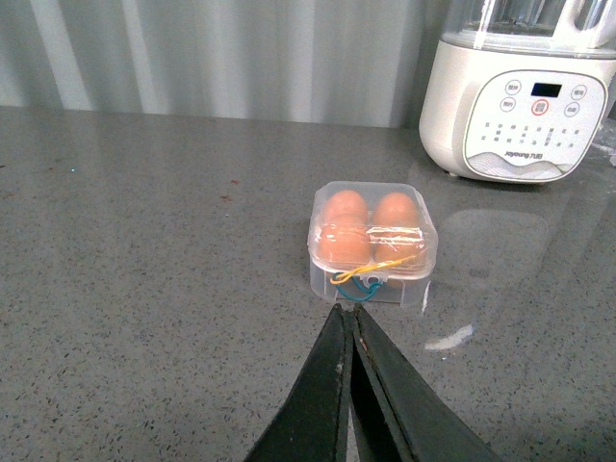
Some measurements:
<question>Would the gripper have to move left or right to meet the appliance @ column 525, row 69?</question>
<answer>Right</answer>
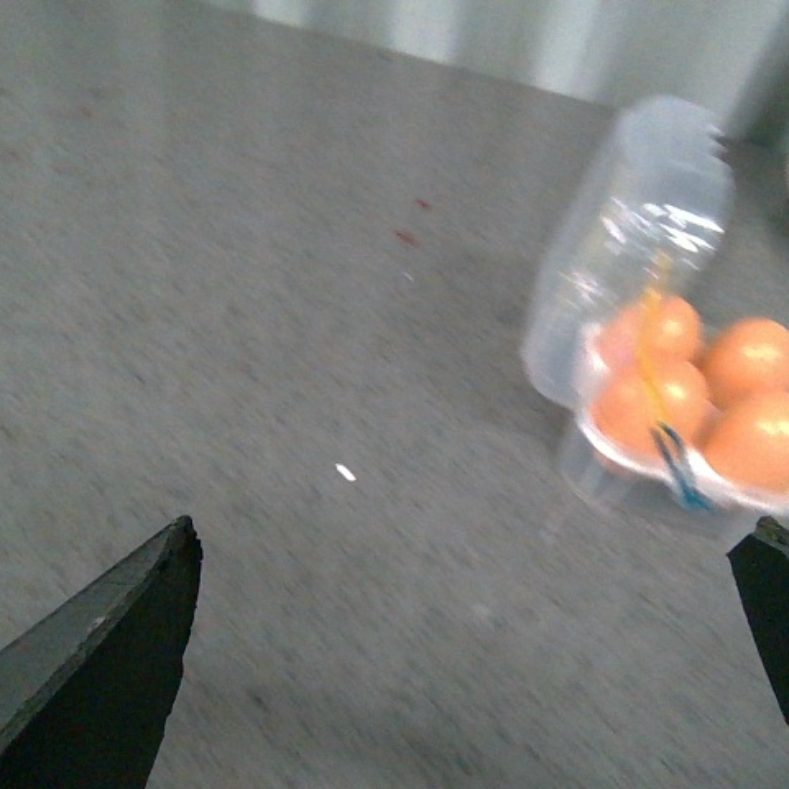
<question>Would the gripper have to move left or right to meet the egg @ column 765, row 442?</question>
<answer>Right</answer>
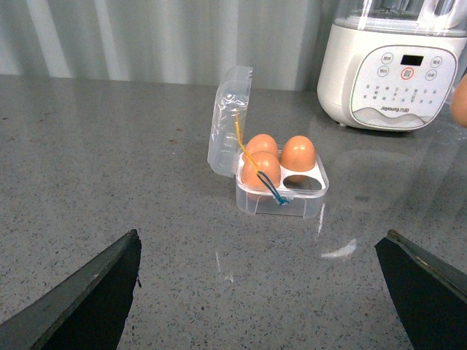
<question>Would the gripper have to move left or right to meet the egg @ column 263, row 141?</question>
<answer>Right</answer>
